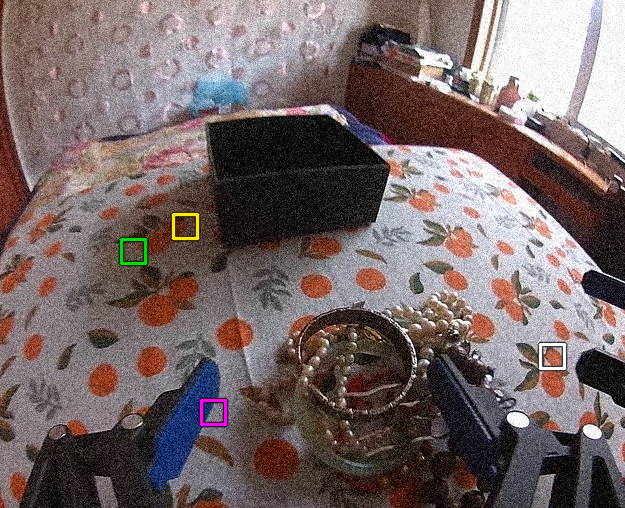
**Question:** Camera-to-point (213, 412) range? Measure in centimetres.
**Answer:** 12.6 centimeters.

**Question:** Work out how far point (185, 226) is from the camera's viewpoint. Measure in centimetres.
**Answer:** 22.6 centimeters.

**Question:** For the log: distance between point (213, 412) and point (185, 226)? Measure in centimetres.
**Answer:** 15.2 centimeters.

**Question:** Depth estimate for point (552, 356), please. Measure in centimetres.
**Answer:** 16.0 centimeters.

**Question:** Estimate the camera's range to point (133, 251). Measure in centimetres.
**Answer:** 20.1 centimeters.

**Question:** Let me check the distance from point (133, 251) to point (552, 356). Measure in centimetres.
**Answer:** 33.6 centimeters.

